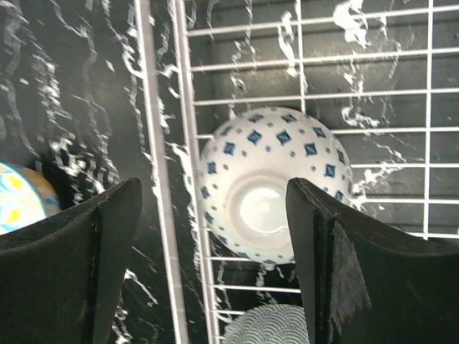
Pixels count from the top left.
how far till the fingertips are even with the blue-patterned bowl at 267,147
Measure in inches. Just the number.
1.9
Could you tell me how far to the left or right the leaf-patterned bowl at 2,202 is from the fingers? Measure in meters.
left 0.242
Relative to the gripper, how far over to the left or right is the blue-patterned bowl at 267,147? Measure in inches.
right 1.2
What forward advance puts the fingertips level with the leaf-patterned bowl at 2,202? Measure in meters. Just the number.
0.102
